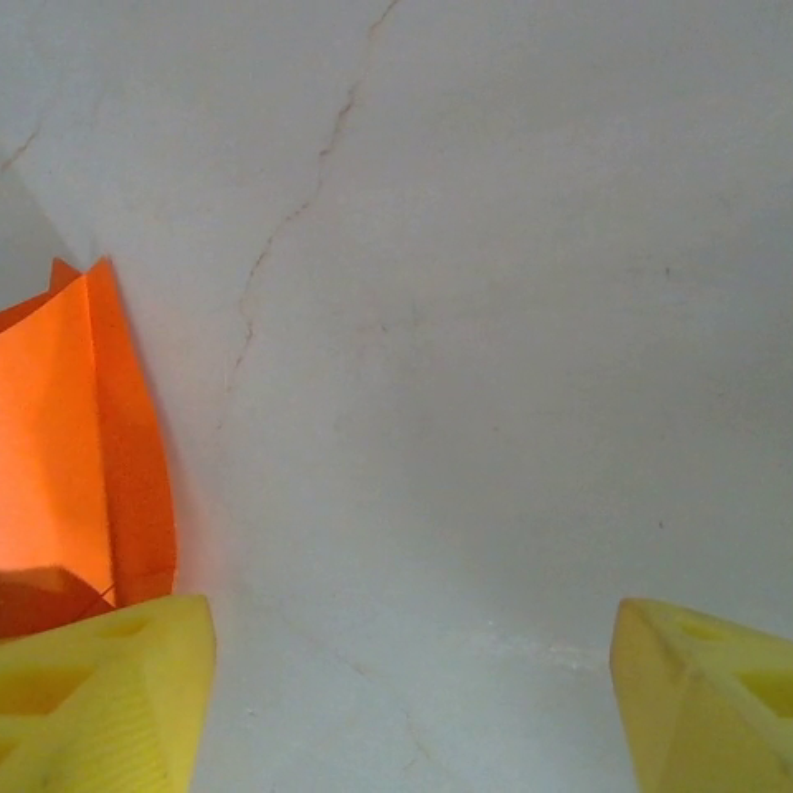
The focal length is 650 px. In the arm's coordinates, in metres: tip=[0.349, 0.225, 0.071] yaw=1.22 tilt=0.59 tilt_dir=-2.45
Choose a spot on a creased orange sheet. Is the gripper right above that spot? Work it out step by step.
Creased orange sheet: at (20, 422)
Going straight down, the gripper lands at: (544, 508)
Error right in the image ~ -0.138 m
Error up in the image ~ 0.010 m
Image right, in the arm's axes = (cos(yaw), sin(yaw)) = (cos(1.22), sin(1.22)) = (0.344, 0.939)
Image up, in the arm's axes = (-sin(yaw), cos(yaw)) = (-0.939, 0.344)
Move = error right * image right + error up * image up = -0.138 * (0.344, 0.939) + 0.010 * (-0.939, 0.344) = (-0.057, -0.126) m
New position = tip + move = (0.349, 0.225) + (-0.057, -0.126) = (0.292, 0.099) m
Length of the move = sqrt((-0.057)**2 + (-0.126)**2) = 0.138 m
Lined up (within 0.02 m)? 0.138 >= 0.02, so no
